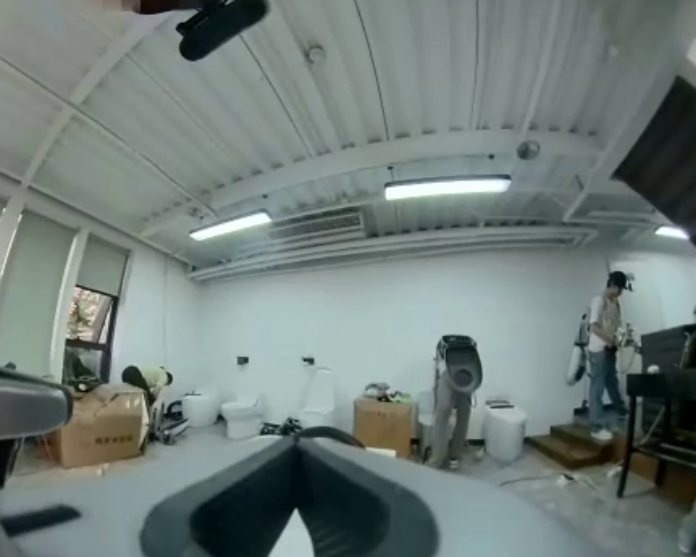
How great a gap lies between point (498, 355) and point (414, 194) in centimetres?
211.9

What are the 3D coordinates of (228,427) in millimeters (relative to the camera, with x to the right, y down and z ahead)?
(-1452, 1836, 2426)

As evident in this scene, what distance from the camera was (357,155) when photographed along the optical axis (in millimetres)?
2094

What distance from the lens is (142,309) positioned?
8.994 feet

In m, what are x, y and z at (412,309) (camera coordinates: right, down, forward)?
(0.837, 0.380, 3.143)

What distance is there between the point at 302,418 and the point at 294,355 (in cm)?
106.8

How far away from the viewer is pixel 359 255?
3.436 m

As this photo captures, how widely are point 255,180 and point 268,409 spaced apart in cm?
294.8

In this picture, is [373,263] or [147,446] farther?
[373,263]

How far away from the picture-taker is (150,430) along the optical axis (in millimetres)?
1707

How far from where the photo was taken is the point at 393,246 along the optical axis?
303.7 cm

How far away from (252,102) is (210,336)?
11.321ft

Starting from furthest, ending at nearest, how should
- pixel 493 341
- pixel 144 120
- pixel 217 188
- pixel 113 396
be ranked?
pixel 493 341
pixel 217 188
pixel 144 120
pixel 113 396

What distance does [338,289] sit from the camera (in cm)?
342.7

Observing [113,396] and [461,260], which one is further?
[461,260]

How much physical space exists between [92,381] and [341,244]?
3224 mm

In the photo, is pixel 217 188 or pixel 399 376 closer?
pixel 217 188

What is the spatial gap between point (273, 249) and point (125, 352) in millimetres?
2566

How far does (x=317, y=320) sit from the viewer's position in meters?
3.330

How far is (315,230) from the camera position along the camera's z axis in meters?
2.963

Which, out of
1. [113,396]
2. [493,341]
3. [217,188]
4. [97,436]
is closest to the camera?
[97,436]

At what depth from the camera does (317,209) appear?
2647 mm

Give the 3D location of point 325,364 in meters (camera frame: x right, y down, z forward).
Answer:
(-0.284, 1.136, 3.100)
